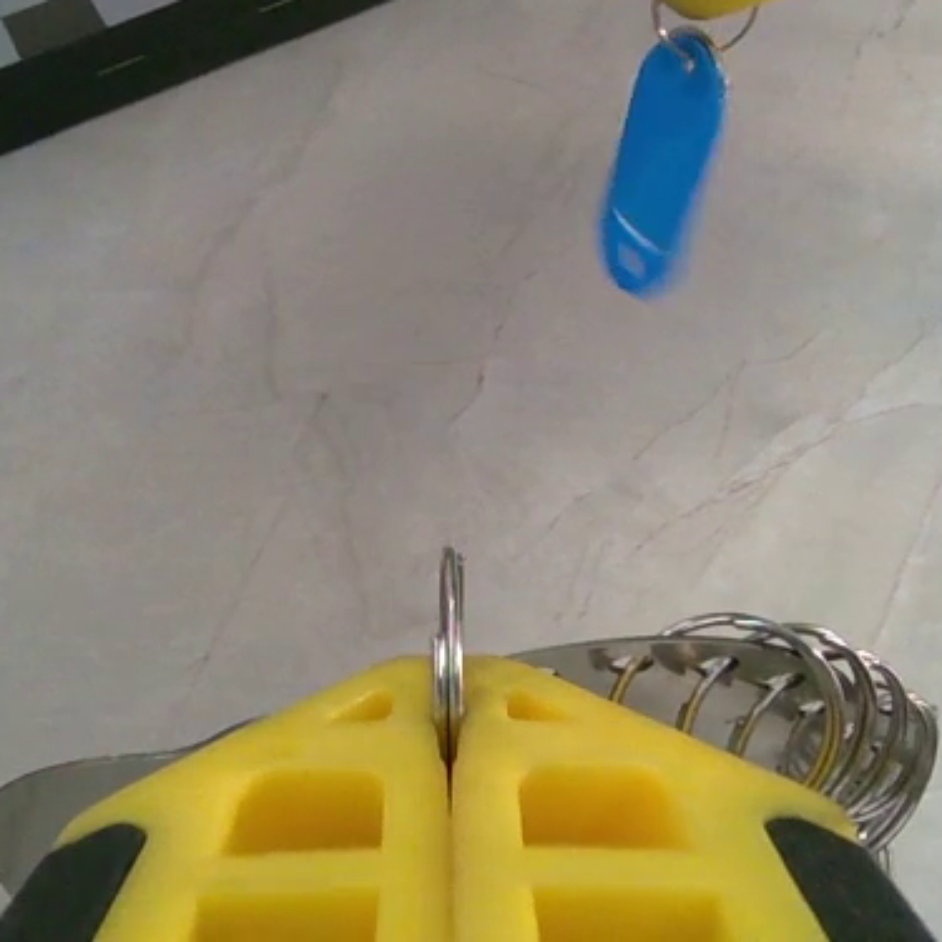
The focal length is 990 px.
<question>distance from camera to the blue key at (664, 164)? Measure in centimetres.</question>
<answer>16.9</answer>
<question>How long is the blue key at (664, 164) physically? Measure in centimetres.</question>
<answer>4.8</answer>
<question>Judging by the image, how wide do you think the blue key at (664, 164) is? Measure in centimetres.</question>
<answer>1.6</answer>
